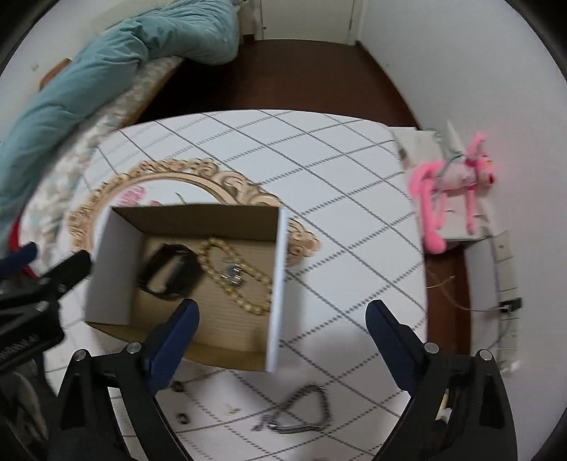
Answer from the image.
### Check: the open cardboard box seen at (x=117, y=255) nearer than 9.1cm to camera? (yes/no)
No

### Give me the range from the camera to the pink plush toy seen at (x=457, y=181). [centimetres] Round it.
49cm

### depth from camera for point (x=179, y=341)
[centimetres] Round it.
8cm

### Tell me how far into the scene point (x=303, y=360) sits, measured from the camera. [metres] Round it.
0.19m

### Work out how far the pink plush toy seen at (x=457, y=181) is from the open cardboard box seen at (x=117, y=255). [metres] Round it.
0.80m

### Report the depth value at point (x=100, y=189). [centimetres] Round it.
26cm

